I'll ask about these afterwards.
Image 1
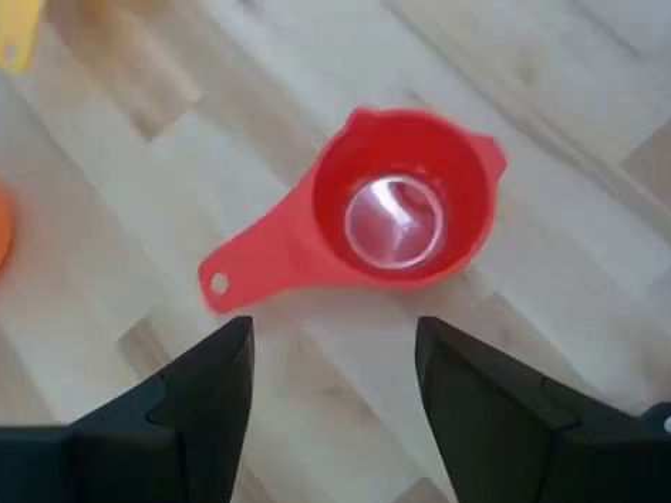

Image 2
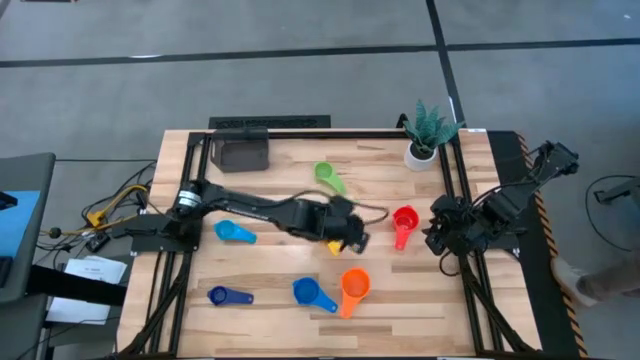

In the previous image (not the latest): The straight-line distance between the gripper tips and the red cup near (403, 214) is 15 cm.
